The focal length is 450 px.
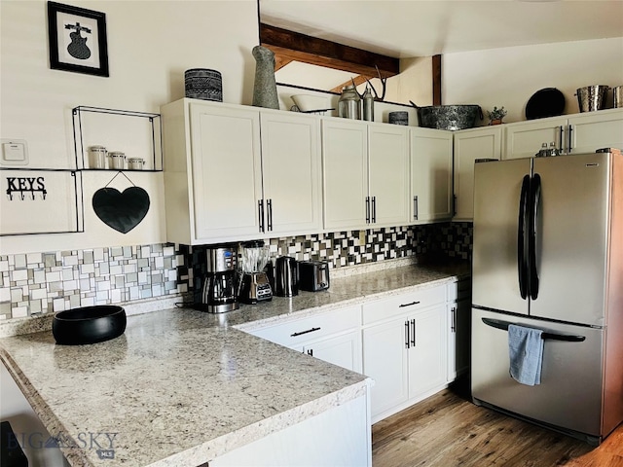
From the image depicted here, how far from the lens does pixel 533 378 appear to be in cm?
281

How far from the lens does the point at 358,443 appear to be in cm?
154

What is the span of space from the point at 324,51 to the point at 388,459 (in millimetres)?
2863

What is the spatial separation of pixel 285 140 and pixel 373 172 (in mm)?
790

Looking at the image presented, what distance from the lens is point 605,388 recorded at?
2648 millimetres

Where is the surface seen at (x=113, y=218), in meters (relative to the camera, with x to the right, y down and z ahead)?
(-1.04, -0.08, 2.39)

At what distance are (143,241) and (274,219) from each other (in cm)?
74

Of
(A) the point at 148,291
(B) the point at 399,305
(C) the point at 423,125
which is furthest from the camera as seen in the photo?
(C) the point at 423,125

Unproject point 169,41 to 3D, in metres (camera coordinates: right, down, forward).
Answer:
(-0.79, -1.08, 2.54)

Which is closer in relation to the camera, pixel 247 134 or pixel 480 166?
pixel 247 134

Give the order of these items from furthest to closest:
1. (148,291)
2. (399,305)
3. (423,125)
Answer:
(423,125) > (399,305) > (148,291)

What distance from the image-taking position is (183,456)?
42.4 inches

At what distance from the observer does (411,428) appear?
2.91m

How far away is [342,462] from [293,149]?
181cm

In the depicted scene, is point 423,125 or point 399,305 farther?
point 423,125

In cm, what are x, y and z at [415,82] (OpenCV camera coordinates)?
(95, -138, 414)

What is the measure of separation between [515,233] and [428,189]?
0.94 meters

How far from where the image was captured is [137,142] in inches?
96.7

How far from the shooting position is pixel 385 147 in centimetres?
330

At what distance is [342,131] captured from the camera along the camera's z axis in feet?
9.89

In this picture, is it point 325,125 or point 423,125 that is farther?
point 423,125

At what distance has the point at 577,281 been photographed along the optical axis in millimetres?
2635

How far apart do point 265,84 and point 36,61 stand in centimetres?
117
